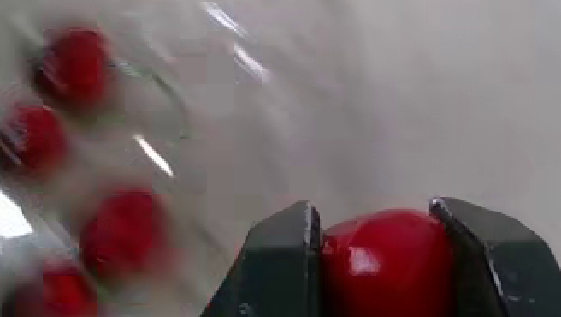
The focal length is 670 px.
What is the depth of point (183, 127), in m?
0.251
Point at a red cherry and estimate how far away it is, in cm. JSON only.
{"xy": [70, 71], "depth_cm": 23.5}
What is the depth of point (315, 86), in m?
0.260
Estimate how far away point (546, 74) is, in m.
0.274
